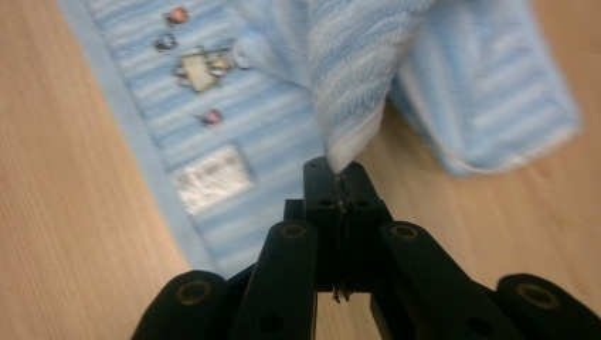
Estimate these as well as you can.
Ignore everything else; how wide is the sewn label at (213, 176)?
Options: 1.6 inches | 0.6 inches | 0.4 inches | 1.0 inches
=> 1.0 inches
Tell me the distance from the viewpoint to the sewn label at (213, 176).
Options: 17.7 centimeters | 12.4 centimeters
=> 17.7 centimeters
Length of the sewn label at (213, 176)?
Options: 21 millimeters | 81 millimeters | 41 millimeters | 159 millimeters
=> 41 millimeters
